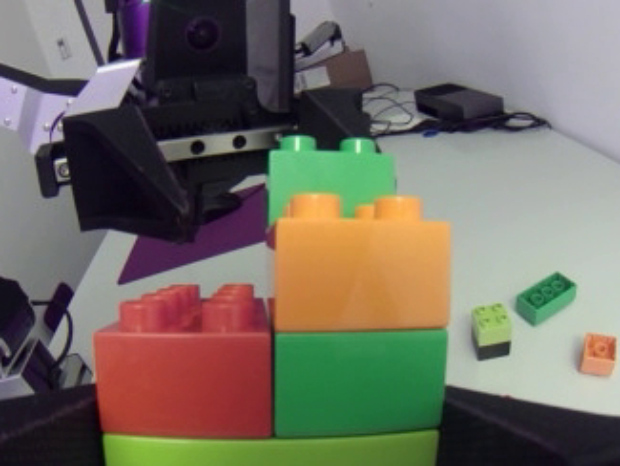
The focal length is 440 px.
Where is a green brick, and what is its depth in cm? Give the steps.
Position in the image: (340, 169)
Edges: (265, 183), (394, 165)
Size in the image = sqrt((394 - 265)**2 + (183 - 165)**2) = 130 px
True size ~ 3.5 cm
Depth = focal length * true size / size in the image = 440 * 3.5 / 130 = 11.8 cm
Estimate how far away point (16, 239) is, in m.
1.785
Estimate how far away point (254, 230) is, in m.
0.717
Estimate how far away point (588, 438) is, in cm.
4.8
